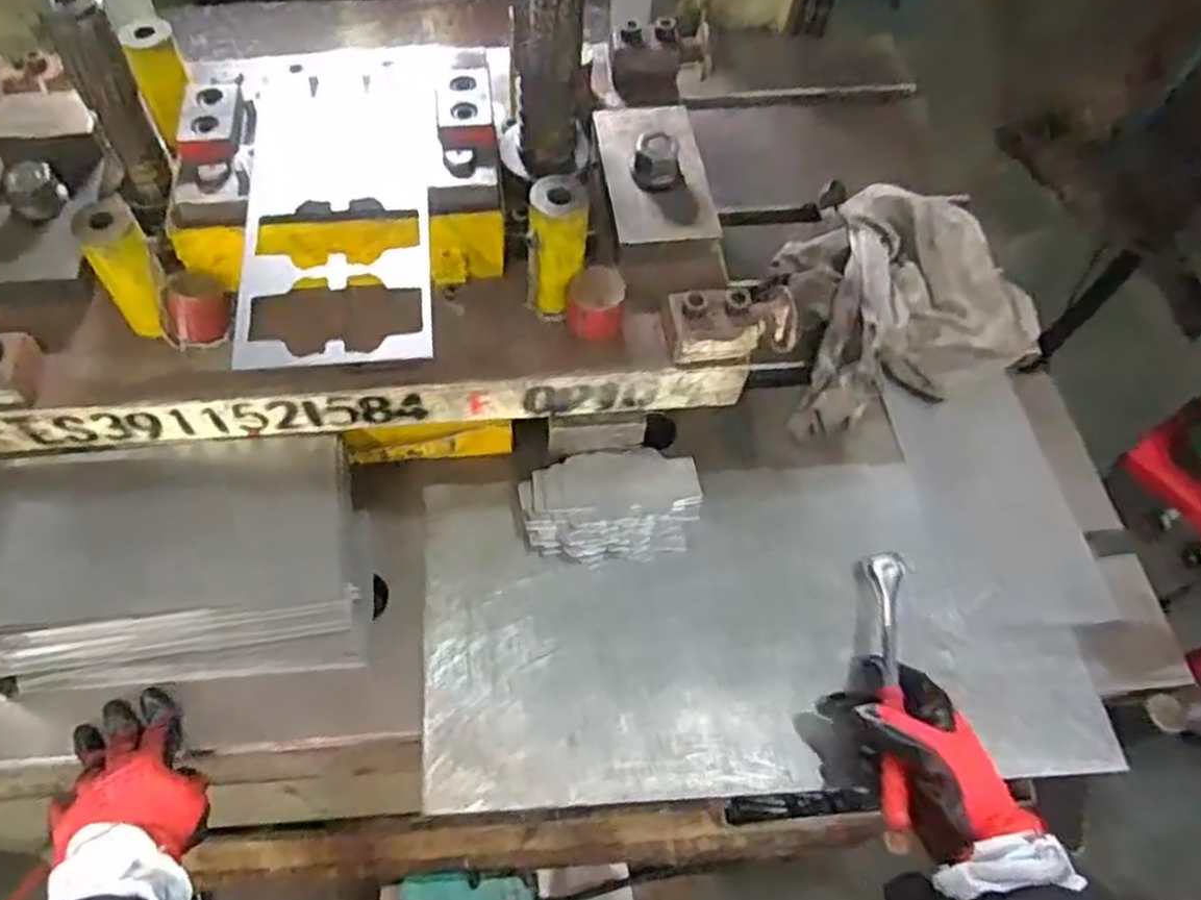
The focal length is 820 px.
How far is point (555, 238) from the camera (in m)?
0.565
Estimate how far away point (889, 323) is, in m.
0.707
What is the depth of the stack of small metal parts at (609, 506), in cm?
65.4
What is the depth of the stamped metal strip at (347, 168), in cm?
56.0
